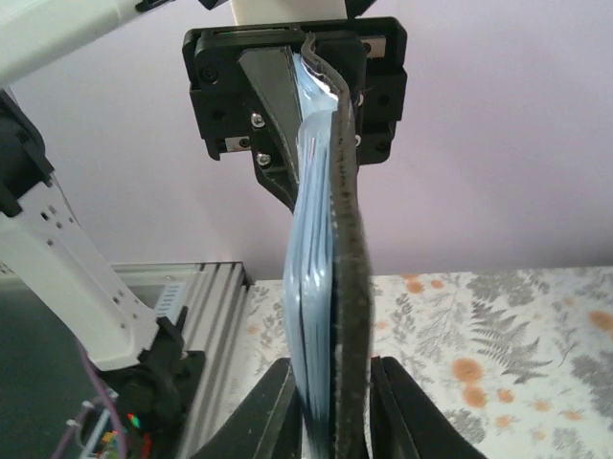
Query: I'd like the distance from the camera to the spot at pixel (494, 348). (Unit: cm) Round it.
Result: 57 cm.
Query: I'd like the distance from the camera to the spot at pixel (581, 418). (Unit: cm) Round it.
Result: 48 cm.
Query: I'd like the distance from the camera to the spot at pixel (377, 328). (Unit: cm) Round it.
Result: 63 cm.
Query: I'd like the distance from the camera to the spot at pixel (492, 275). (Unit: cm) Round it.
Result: 69 cm.
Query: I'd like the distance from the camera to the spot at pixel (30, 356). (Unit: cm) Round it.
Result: 65 cm.
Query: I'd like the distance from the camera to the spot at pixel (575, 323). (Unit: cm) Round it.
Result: 59 cm.
